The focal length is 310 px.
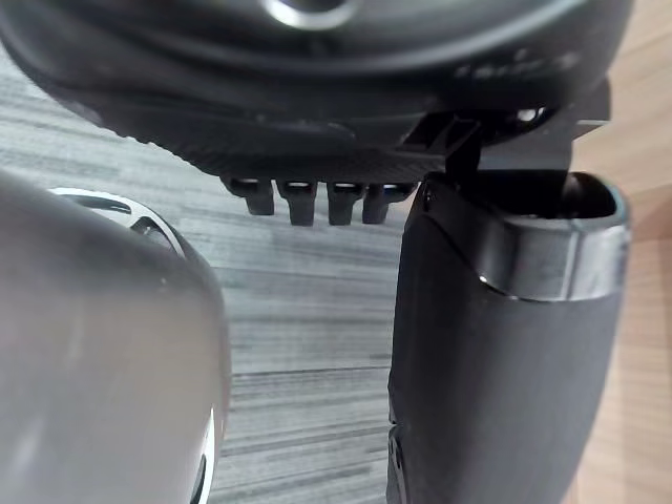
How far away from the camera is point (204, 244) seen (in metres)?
0.553

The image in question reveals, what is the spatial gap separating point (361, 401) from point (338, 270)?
10.94 inches

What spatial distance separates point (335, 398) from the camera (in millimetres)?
633

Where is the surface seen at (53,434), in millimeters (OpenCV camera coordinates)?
(-83, 46, 86)

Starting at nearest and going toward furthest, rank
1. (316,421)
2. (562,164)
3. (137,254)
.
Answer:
1. (562,164)
2. (137,254)
3. (316,421)

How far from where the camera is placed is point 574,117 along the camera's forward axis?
4.9 cm

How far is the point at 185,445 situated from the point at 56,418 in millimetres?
67

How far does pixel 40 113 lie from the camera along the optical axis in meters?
0.475

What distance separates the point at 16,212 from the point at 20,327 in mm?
41

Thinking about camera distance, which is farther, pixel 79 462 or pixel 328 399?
pixel 328 399

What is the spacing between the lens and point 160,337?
13.8 cm

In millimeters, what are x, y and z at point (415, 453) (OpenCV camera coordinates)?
(13, 36, 62)

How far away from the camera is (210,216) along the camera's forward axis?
562 mm

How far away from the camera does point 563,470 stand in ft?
0.168

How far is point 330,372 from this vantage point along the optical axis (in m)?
0.631

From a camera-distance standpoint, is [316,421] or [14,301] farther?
[316,421]

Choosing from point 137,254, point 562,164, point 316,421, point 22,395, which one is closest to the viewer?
point 562,164

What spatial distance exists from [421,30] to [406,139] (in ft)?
0.086

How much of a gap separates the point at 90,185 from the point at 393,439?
61.6cm

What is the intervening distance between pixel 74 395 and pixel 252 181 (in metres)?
0.086

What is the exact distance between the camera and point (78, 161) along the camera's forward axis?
491 mm

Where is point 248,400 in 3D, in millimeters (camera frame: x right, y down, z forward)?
(-181, 237, 564)

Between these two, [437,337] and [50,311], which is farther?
[50,311]
